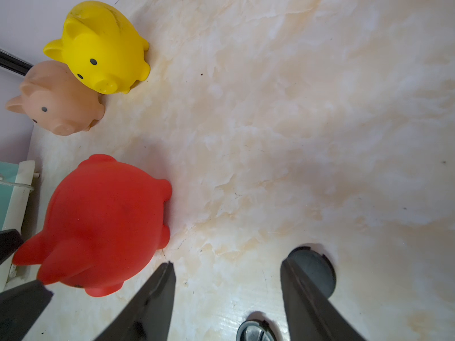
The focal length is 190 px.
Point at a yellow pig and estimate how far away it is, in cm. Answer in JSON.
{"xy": [100, 46], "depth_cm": 24.6}
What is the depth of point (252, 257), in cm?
17.4
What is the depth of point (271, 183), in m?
0.18
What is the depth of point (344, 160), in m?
0.15
